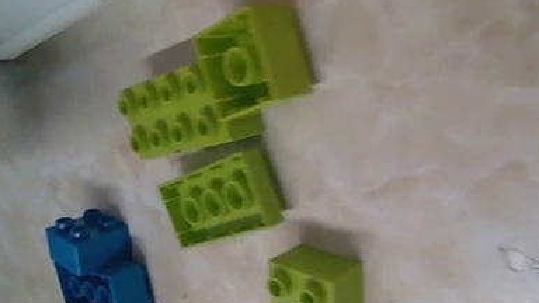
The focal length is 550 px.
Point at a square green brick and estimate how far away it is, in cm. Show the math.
Location: (313, 284)
Opposite edges: (273, 300), (363, 298)
Span in the image = √((363 - 273)² + (300 - 298)²) = 90 px
Physical span ≈ 3.5 cm
Depth = focal length × physical span / span in the image = 550 × 3.5 / 90 = 21.4 cm
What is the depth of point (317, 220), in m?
0.21
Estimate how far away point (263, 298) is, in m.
0.25
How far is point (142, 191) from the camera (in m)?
0.29
